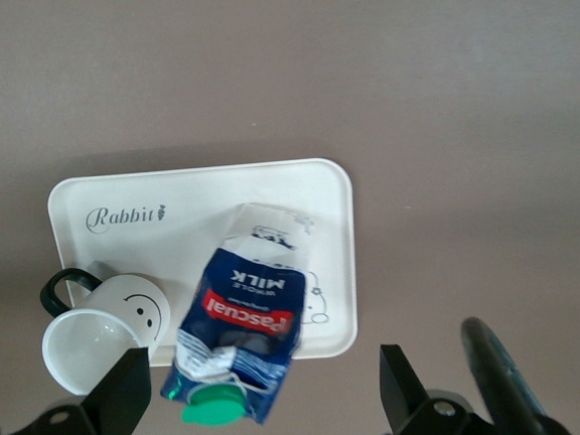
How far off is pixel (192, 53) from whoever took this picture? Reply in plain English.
Around 35.9 centimetres.
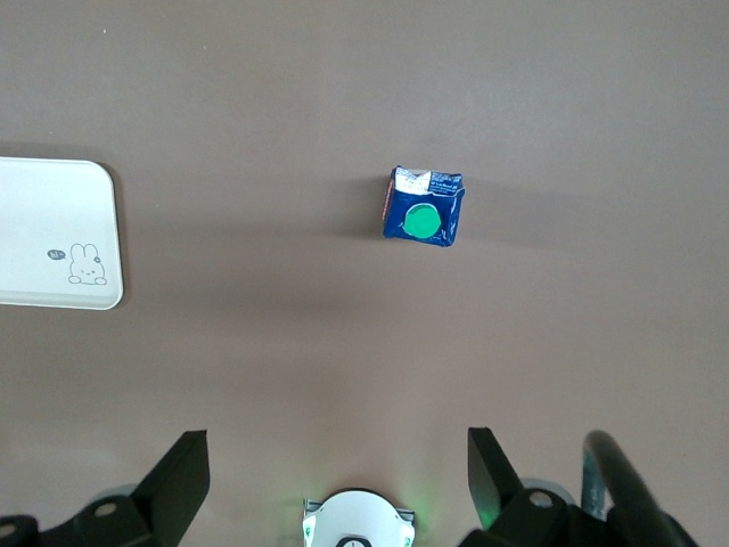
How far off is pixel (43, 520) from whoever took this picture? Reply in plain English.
Around 79.3 centimetres.
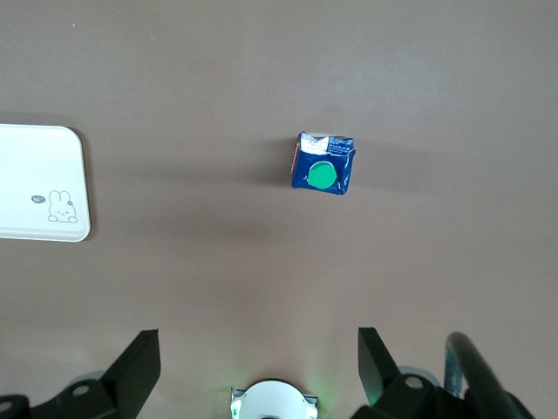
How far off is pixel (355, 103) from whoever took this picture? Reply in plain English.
Around 56.9 centimetres.
